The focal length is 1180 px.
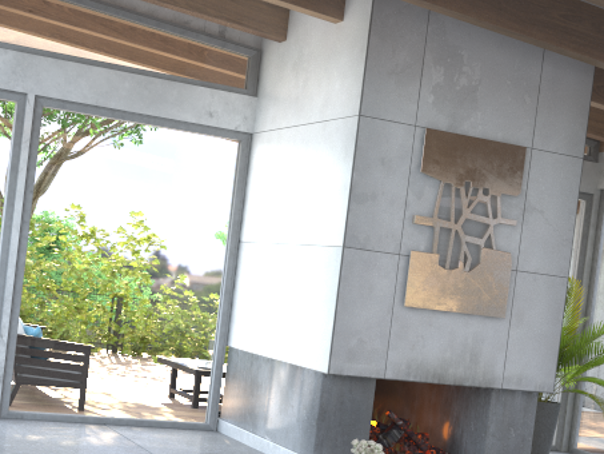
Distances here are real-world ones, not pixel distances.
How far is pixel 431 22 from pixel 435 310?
2165 mm

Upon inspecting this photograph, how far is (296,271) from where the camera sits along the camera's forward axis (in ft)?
30.8

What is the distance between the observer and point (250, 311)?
1019 cm

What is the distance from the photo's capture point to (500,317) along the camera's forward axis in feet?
30.2

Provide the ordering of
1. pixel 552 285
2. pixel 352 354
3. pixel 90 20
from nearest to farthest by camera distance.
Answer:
pixel 352 354 < pixel 552 285 < pixel 90 20

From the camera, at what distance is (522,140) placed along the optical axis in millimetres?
9326

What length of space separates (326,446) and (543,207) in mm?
2579

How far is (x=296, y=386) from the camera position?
917 cm

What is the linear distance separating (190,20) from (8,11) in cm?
155

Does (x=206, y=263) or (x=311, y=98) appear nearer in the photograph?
(x=311, y=98)

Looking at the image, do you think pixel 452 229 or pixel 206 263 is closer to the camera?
pixel 452 229

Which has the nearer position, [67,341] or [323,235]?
[323,235]

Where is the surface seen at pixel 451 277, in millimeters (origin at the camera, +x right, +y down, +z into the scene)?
(1144, 384, 9029)

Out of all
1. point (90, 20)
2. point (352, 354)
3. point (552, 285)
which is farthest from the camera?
point (90, 20)

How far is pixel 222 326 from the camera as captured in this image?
10.6 meters

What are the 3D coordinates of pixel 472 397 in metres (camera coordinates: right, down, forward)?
(1.41, 1.40, 9.64)

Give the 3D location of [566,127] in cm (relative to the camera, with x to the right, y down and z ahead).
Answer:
(211, -79, 949)

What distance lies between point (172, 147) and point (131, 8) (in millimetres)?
1213

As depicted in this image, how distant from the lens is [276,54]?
10376mm

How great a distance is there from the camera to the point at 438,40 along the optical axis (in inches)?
355

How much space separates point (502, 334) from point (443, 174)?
1.37 meters

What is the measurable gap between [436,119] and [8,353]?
3991 mm

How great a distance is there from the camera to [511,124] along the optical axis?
9.29 meters
